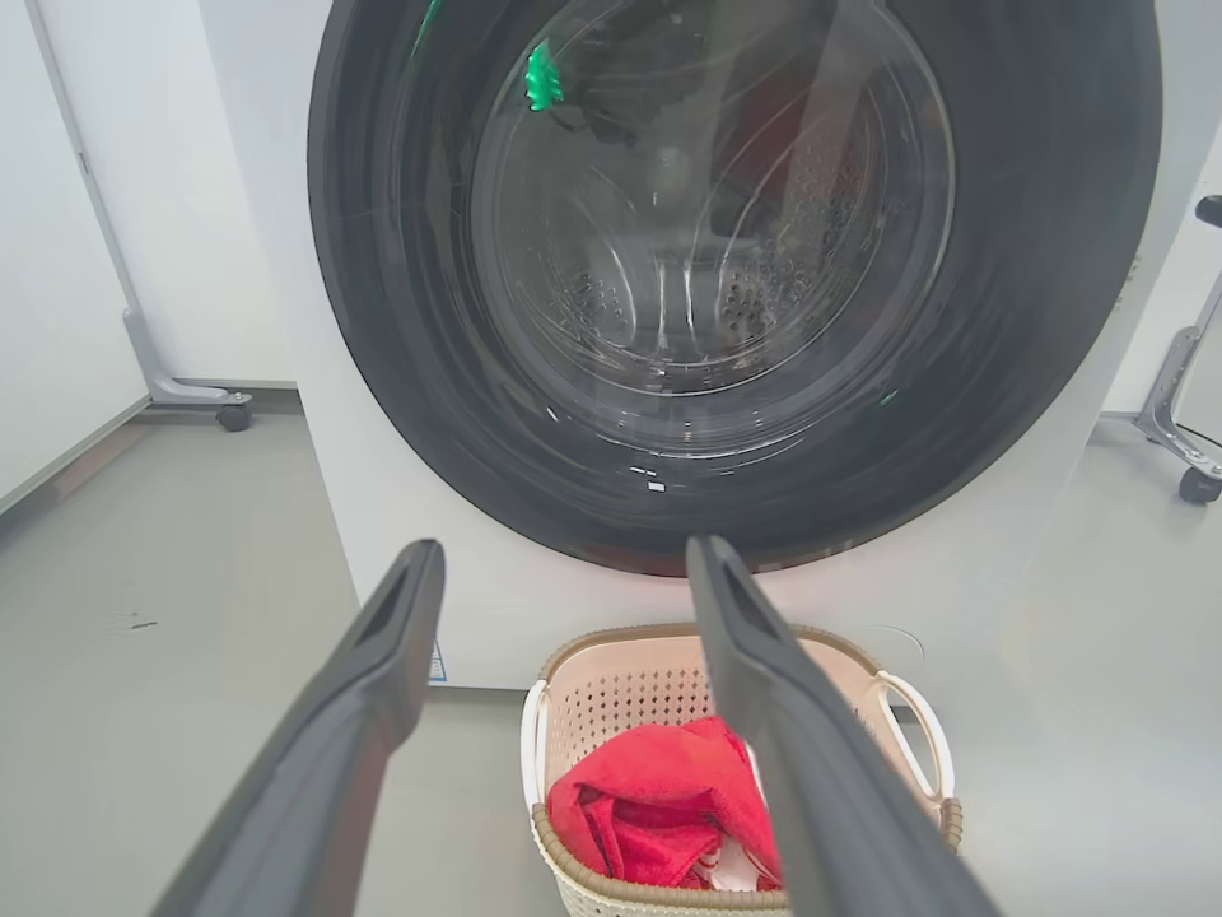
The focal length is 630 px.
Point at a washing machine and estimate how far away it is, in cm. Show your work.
Pixel: (704, 252)
Edge pixels: (294, 351), (1122, 351)
Size in the image = 1122 − 294 = 828 px
Real size ≈ 54.5 cm
Distance = focal length × real size ÷ size in the image = 630 × 54.5 ÷ 828 = 41.5 cm
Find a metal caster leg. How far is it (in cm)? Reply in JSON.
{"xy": [1208, 475], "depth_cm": 87.9}
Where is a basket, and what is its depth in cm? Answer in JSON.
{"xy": [620, 679], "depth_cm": 53.2}
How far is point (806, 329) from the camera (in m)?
0.435
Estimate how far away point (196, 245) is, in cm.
102.7
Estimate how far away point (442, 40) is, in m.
0.335
